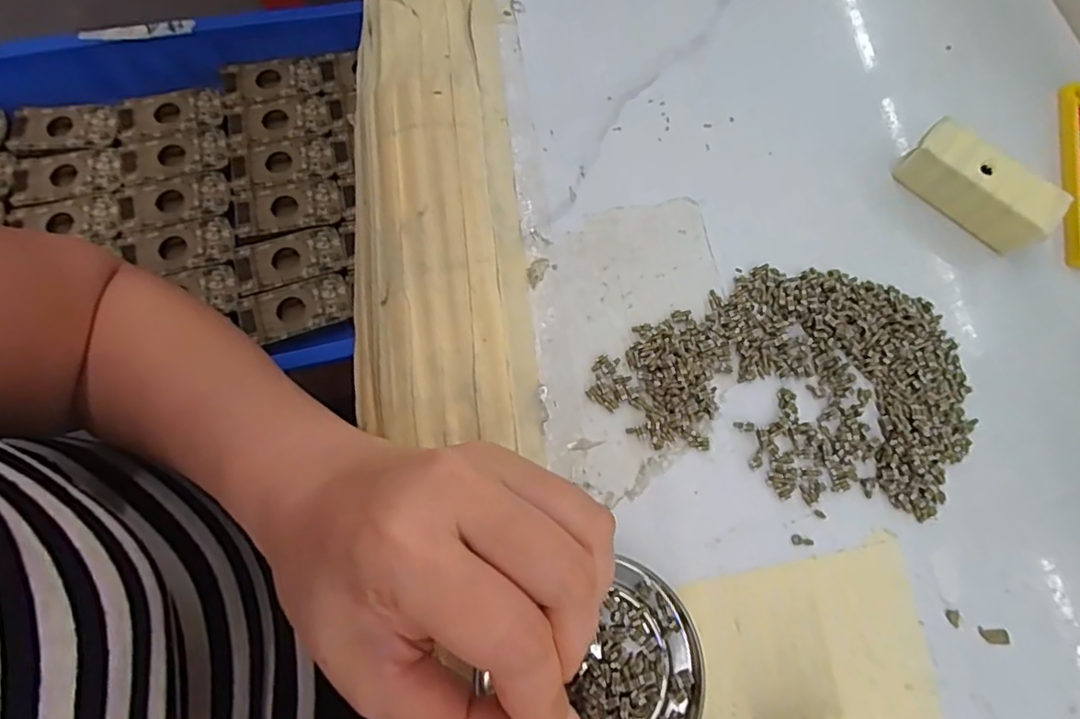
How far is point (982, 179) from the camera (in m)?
0.255
